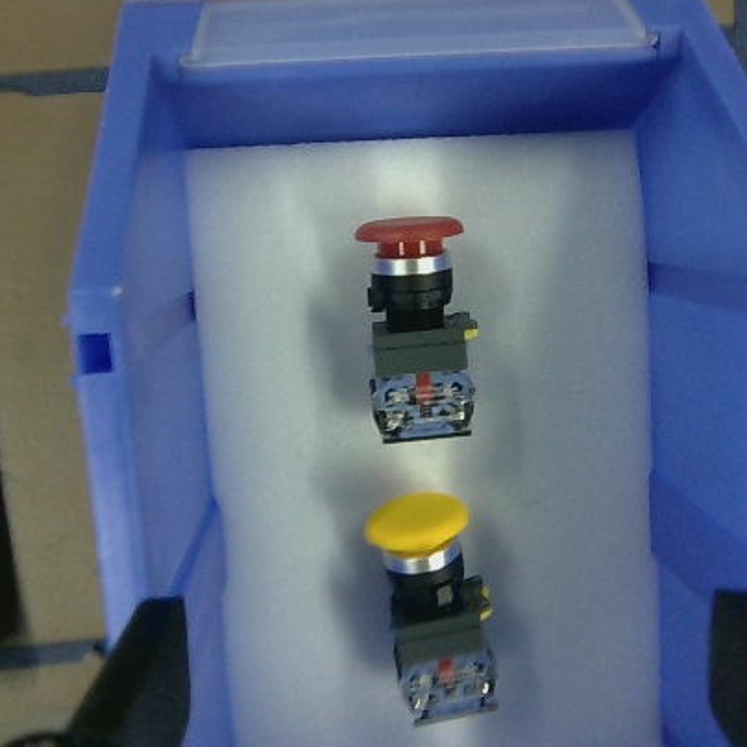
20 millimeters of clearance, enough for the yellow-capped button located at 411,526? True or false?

false

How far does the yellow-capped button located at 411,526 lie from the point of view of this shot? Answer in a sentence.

Relative to the camera, the yellow-capped button located at 411,526 sits at a depth of 313 millimeters.

